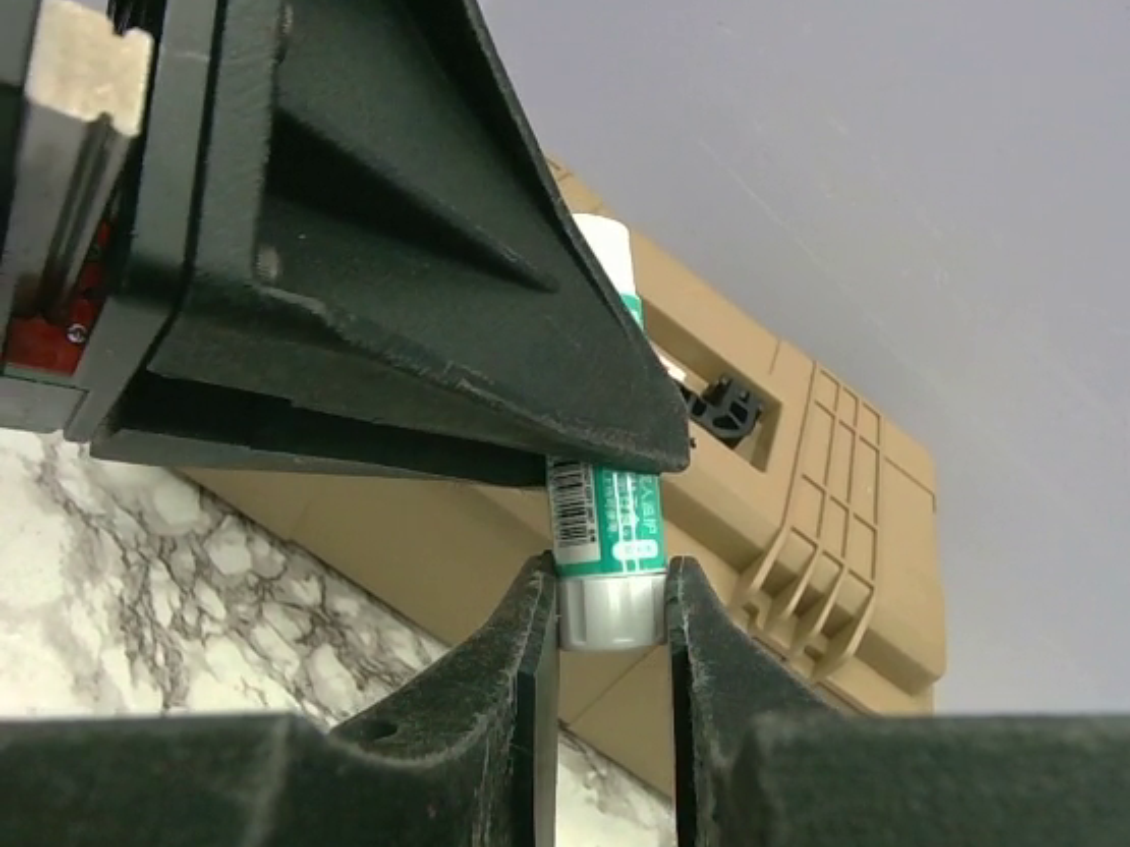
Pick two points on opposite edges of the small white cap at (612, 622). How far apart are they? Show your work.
Actual span ≈ 1.2 cm
Endpoints: (612, 577), (612, 650)
Apparent span = 650 - 577 = 73 px
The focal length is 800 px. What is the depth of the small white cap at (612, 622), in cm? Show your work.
Depth = focal length * actual span / apparent span = 800 * 1.2 / 73 = 13.2 cm
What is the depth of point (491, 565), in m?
0.423
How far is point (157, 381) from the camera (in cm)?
10.5
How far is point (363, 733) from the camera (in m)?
0.073
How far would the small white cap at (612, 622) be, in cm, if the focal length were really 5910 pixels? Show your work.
Depth = focal length * actual span / apparent span = 5910 * 1.2 / 73 = 97.2 cm
